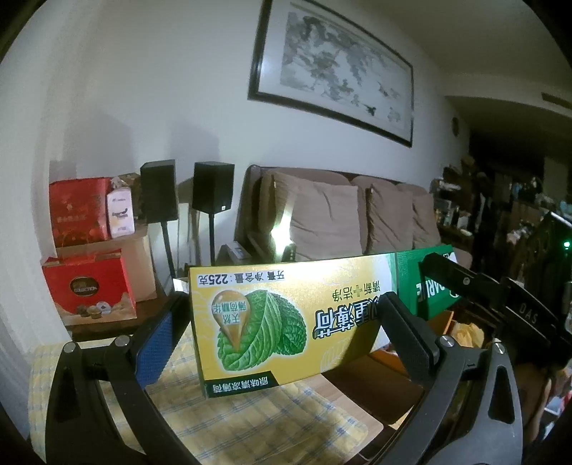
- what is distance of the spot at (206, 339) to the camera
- approximately 7.6 cm
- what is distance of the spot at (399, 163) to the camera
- approximately 183.1 cm
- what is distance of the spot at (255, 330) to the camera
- approximately 8.3 cm
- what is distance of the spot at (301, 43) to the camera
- approximately 104.5 cm
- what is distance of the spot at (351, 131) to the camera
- approximately 144.5 cm
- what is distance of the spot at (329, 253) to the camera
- approximately 107.2 cm
